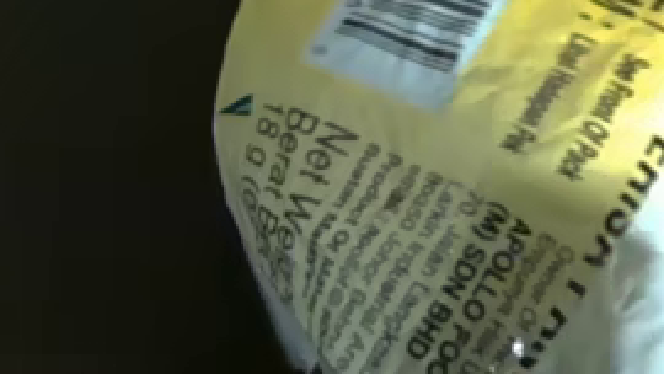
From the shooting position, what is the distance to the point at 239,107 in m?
0.10

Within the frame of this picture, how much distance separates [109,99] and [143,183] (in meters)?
0.01

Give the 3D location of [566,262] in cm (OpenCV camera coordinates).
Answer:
(2.5, 0.8, 8.4)

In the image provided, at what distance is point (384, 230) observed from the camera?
93 mm

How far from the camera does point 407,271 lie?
0.09m

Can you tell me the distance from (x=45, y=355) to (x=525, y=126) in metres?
0.07

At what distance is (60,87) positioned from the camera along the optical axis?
107 millimetres

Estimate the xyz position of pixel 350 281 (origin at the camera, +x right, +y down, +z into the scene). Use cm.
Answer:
(0.2, 1.1, 9.5)

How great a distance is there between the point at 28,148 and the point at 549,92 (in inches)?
2.66

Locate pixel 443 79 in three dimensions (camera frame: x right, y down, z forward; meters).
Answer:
(0.013, -0.013, 0.092)

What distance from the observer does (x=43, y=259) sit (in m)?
0.11

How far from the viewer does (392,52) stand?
0.314ft

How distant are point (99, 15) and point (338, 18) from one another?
3.2 centimetres

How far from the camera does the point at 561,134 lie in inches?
3.39

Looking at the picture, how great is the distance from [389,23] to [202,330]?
47 mm

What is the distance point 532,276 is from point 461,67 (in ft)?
0.08

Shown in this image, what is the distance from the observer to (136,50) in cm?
10.7

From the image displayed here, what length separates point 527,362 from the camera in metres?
0.09

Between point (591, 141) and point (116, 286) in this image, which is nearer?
point (591, 141)

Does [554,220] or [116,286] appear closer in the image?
[554,220]
